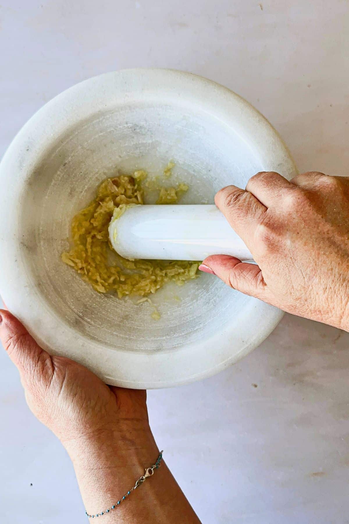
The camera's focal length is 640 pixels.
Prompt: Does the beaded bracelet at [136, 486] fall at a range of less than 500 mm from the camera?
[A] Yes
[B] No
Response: A

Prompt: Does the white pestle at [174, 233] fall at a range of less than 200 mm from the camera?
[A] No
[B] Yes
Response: A

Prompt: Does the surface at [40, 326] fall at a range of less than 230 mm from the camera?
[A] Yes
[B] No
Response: B

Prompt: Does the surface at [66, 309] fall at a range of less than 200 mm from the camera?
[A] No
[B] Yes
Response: A

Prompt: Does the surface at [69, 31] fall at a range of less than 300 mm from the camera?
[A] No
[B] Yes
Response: A

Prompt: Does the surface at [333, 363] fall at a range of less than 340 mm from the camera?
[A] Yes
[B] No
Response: B

